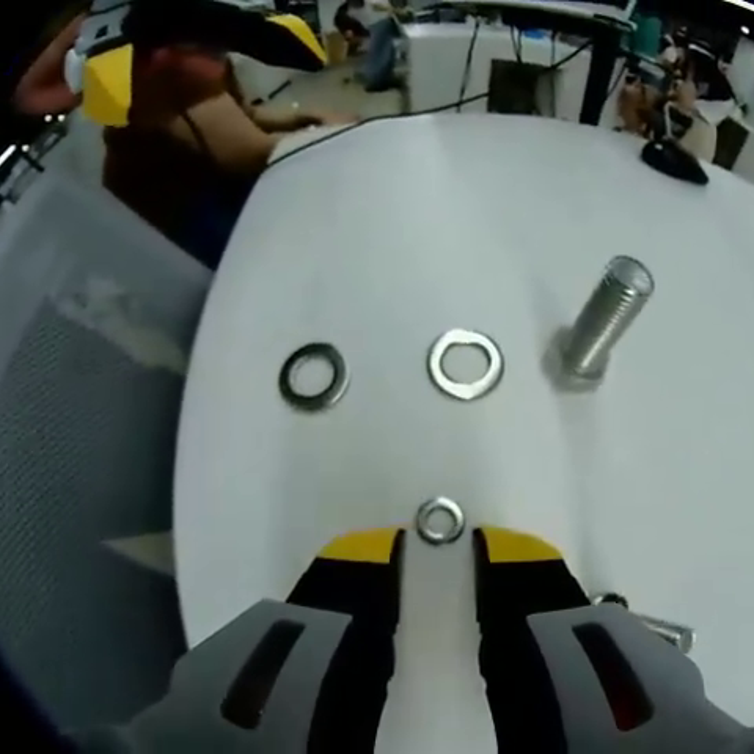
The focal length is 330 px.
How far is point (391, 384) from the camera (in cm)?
15.2
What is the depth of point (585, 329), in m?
0.121
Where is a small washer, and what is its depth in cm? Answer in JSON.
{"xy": [442, 520], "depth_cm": 12.6}
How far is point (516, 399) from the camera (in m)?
0.147
